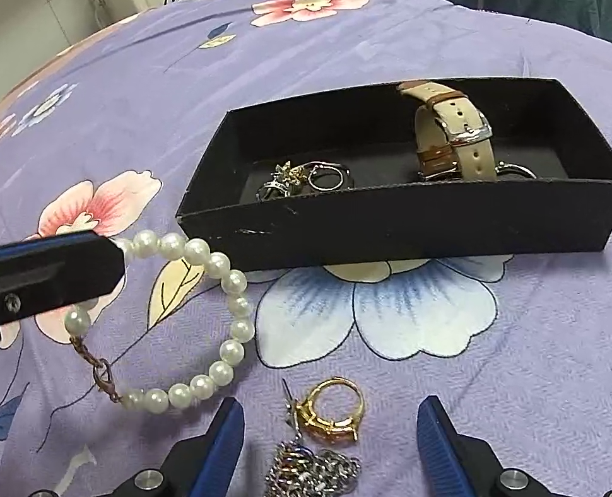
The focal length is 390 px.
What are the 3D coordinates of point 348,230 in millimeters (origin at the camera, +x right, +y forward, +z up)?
(17, 160, 8)

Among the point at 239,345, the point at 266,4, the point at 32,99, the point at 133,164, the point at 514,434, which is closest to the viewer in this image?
the point at 514,434

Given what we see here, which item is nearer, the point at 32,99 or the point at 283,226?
the point at 283,226

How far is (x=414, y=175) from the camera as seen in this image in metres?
0.203

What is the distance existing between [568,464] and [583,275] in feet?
0.273

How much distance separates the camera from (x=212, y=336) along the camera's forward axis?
16.6cm

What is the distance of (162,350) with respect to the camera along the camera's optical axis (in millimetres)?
166

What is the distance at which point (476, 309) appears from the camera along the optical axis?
0.142 m

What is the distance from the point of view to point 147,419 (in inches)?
5.64

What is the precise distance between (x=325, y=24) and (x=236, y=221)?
350mm

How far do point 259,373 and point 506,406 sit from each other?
0.312ft

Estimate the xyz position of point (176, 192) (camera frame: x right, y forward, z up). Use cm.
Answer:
(-8.5, 24.5, 3.9)

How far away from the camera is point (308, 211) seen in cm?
15.4

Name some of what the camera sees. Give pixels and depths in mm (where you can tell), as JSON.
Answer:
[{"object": "pearl bracelet", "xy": [204, 325]}, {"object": "black box", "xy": [393, 224], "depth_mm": 153}, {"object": "beige strap", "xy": [453, 132], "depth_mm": 138}, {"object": "gold ring", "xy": [333, 410]}]

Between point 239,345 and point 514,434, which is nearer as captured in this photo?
point 514,434

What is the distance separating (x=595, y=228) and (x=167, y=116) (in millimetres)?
334

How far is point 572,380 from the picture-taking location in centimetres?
10.9

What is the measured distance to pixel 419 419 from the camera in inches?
4.37
